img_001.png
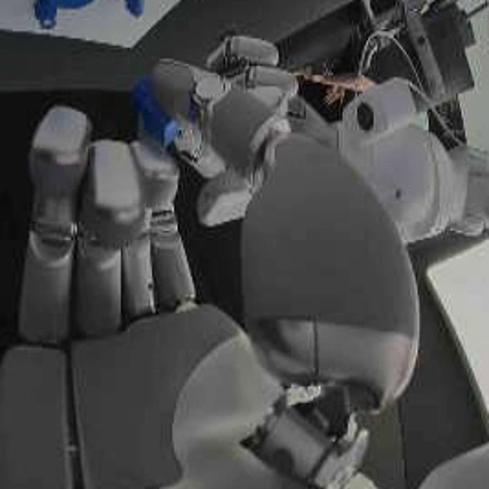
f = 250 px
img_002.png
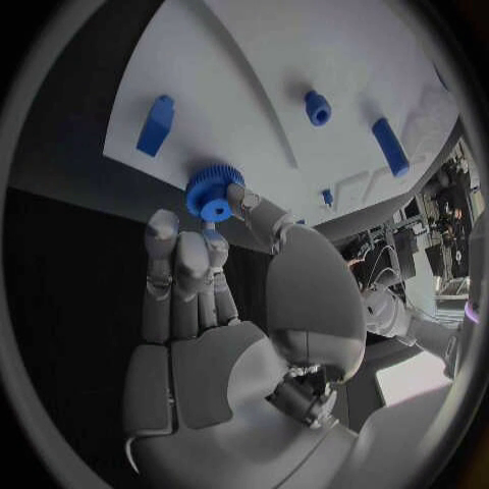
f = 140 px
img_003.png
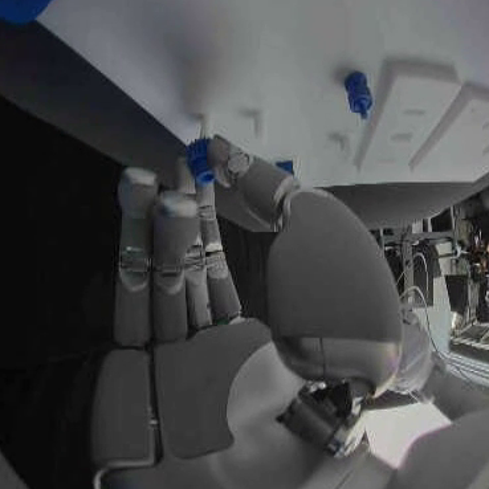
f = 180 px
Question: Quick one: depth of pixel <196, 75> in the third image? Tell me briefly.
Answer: 8.3cm or so.

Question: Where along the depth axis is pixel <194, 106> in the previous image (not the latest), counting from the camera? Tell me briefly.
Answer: Around 6.7cm.

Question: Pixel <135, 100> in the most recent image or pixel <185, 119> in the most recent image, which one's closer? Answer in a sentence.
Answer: Pixel <135, 100> in the most recent image is nearer the lens.

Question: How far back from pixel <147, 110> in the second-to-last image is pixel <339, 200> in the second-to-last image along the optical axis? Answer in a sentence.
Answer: It's 13.3cm farther away.

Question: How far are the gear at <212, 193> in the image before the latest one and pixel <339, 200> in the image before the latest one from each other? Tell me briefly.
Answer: About 20.7cm, straight-line.

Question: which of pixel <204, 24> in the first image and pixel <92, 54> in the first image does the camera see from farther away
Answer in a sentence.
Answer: Pixel <204, 24> in the first image sits farther back.

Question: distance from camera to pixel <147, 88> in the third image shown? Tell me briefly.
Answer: About 8.8cm from the camera.

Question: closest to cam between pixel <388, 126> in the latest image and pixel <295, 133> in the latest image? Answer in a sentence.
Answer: It's pixel <388, 126> in the latest image.

